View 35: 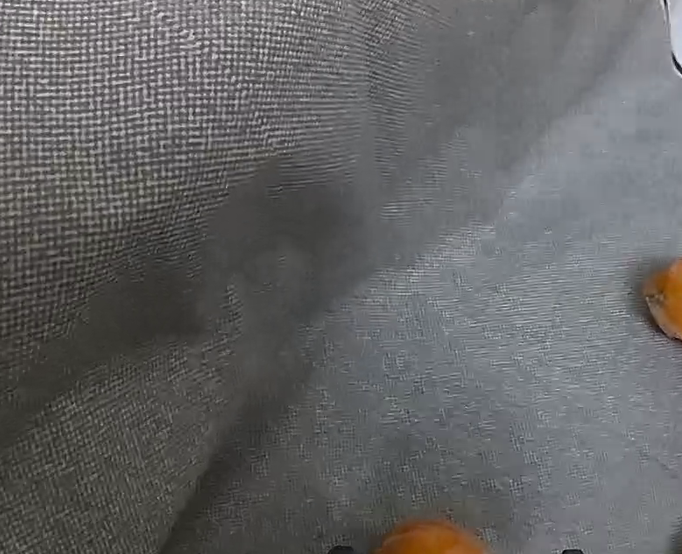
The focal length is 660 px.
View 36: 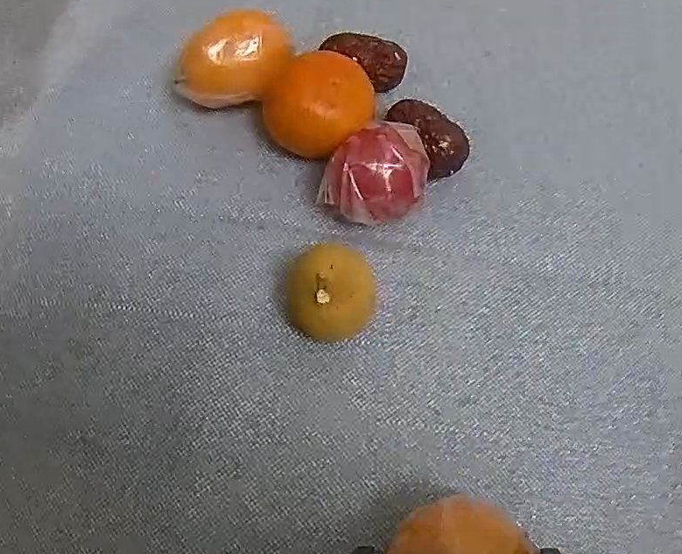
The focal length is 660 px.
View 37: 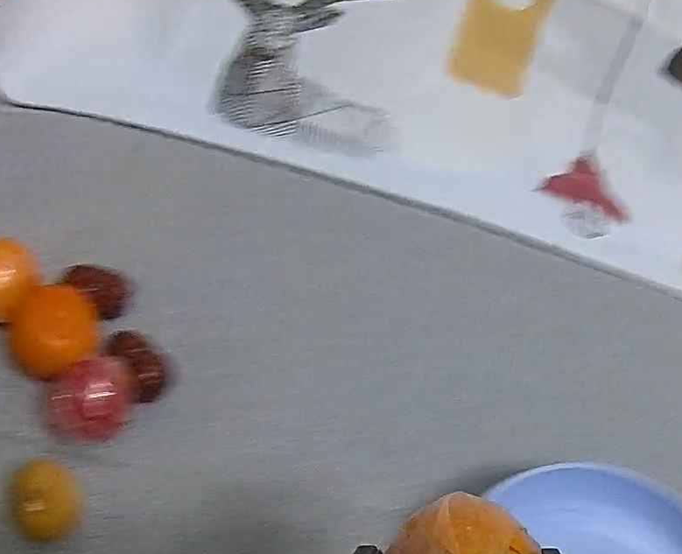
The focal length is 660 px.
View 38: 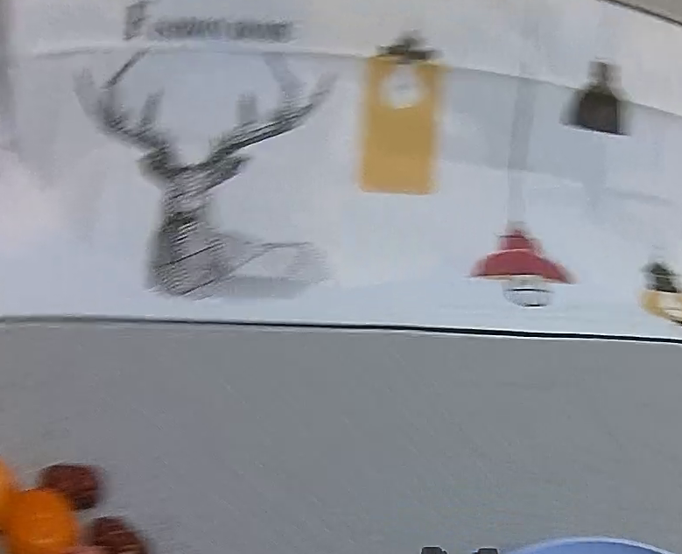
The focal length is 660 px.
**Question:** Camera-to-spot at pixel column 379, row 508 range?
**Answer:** It's 0.316 m away.

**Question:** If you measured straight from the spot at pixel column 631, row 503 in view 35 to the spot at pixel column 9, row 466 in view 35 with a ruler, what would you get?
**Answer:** It comes to 0.187 m.

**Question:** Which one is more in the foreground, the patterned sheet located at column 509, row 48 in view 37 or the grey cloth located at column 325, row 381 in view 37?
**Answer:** The grey cloth, I think.

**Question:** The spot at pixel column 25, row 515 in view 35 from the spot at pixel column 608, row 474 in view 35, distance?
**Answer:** I get 0.178 m.

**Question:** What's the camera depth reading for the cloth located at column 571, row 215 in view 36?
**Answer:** The camera is 0.229 m from the cloth located at column 571, row 215 in view 36.

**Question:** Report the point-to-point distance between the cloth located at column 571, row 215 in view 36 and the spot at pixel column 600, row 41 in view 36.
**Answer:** Close to 0.110 m.

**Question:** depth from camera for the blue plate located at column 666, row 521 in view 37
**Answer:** The depth is 0.280 m.

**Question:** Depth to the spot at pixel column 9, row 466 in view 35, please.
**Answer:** Roughly 0.105 m from the viewpoint.

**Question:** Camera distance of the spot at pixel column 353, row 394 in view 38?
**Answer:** 0.383 m.

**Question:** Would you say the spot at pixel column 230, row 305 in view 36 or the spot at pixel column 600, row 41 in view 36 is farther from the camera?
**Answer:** The spot at pixel column 600, row 41 in view 36 sits farther back.

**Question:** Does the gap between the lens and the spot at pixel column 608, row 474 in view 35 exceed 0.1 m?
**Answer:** Yes

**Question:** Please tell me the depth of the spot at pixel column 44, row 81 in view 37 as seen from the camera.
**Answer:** Maybe 0.375 m.

